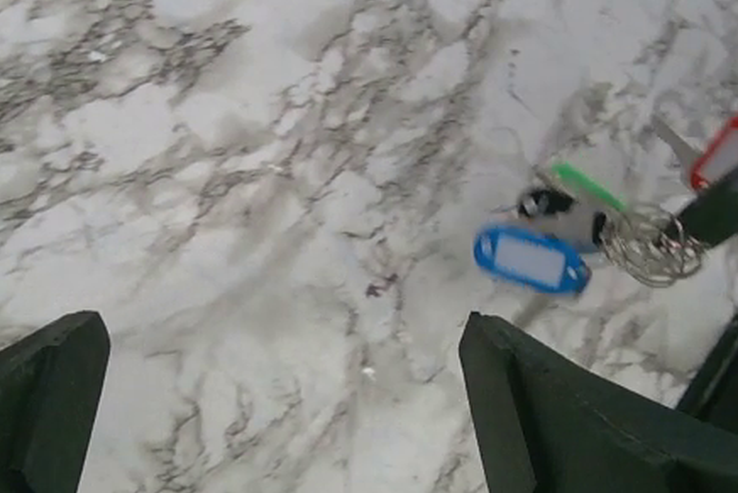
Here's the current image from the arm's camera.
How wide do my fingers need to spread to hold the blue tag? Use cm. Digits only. 3.3
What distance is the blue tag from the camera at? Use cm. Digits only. 41.7
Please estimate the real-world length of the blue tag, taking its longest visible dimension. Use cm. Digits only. 7.8
